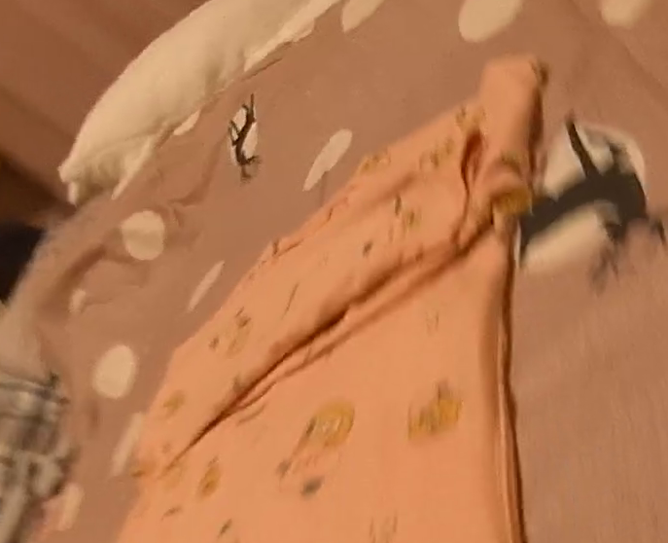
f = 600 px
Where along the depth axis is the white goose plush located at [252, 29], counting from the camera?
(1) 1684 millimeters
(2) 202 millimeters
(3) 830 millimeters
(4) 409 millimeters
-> 3
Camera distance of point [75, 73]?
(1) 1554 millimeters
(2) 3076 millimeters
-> 1
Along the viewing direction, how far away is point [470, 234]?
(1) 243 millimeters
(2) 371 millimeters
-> 1
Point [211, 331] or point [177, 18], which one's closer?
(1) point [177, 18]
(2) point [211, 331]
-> 2
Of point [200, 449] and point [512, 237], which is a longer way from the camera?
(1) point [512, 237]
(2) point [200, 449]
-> 2
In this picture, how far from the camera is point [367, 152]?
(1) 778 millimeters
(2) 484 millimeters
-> 2
